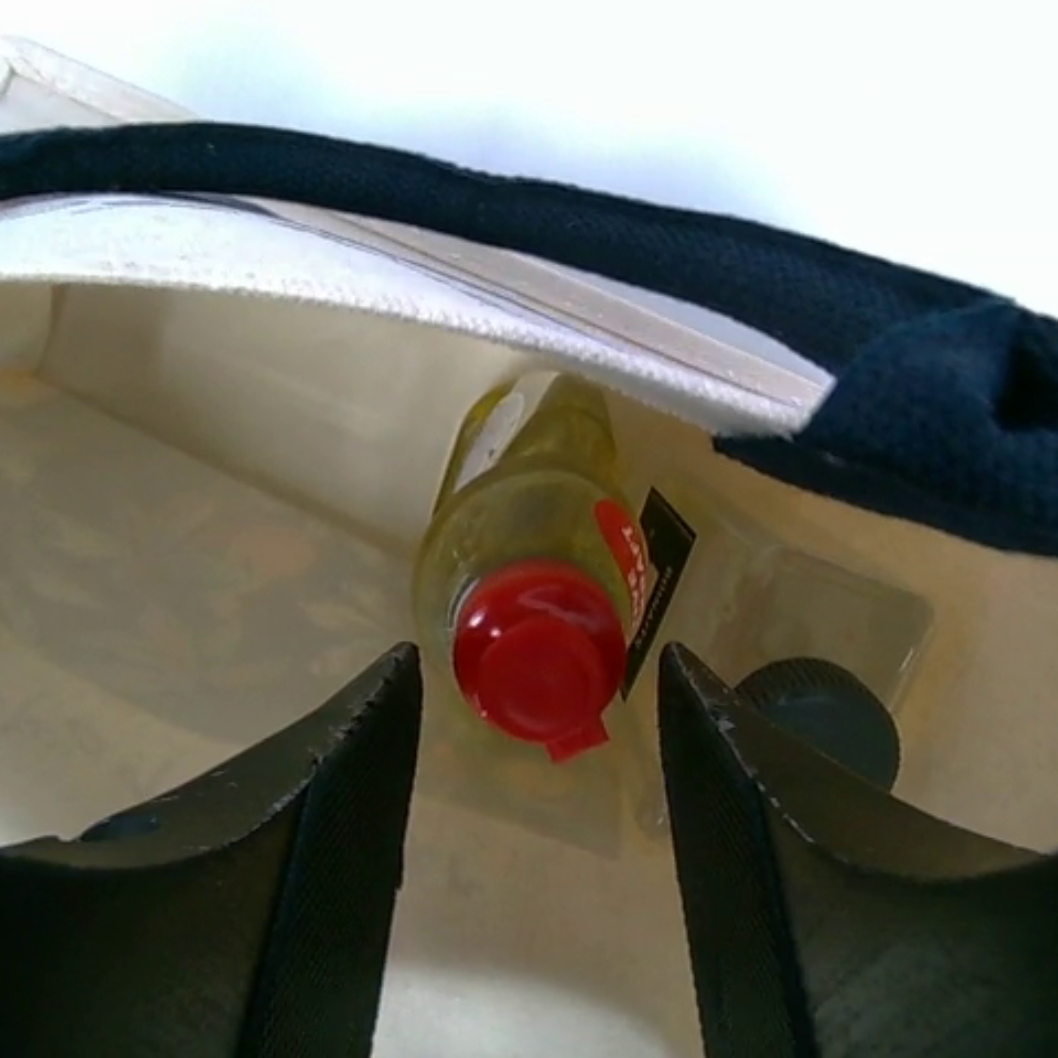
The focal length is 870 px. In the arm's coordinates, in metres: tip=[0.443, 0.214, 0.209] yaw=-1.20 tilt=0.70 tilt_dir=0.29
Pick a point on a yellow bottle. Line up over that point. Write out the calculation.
Yellow bottle: pixel (530, 567)
Spot straight below the gripper: (536, 653)
Offset right in the image ~ -0.001 m
Offset up in the image ~ 0.014 m
Image right, in the arm's axes = (cos(yaw), sin(yaw)) = (cos(-1.20), sin(-1.20)) = (0.362, -0.932)
Image up, in the arm's axes = (-sin(yaw), cos(yaw)) = (0.932, 0.362)
Move = offset right * image right + offset up * image up = -0.001 * (0.362, -0.932) + 0.014 * (0.932, 0.362) = (0.013, 0.006) m
Target = tip + move = (0.443, 0.214) + (0.013, 0.006) = (0.456, 0.220) m
Length of the move = sqrt(0.013**2 + 0.006**2) = 0.014 m
Already lined up (within 0.02 m)? 0.014 < 0.02, so yes
